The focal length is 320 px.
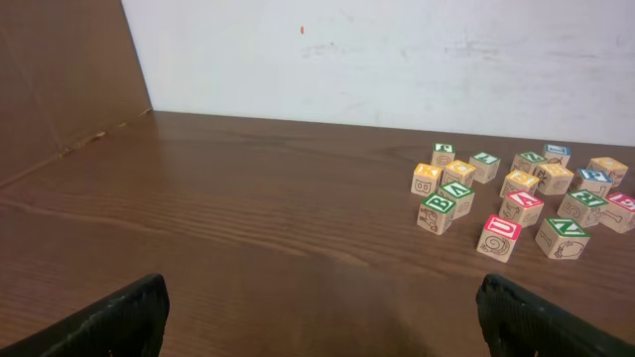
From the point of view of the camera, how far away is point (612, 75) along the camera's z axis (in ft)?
1.610

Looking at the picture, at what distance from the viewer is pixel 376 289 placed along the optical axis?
29.6 centimetres

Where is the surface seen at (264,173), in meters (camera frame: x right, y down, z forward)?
(-0.082, -0.009, 0.476)

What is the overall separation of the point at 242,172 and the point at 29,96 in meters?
0.338

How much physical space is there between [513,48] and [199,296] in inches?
21.98

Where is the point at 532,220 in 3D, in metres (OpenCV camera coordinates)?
(0.241, 0.047, 0.363)

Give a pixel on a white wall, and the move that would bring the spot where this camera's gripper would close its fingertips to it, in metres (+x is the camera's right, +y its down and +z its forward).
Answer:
(397, 50), offset (0.131, -0.251, 0.446)

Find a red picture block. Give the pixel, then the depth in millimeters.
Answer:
[501,238], 312 millimeters

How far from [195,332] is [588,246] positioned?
39.6 centimetres

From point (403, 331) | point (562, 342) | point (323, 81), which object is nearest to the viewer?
point (562, 342)

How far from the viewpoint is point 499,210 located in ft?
1.283

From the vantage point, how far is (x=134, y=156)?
52.5 cm

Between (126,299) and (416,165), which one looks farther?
(416,165)

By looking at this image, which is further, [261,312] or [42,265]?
[42,265]

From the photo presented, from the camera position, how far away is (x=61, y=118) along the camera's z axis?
523 mm

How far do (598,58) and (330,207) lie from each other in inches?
18.51

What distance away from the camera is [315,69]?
23.22 inches

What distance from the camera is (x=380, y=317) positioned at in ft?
0.886

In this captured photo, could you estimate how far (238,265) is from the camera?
32.2 centimetres
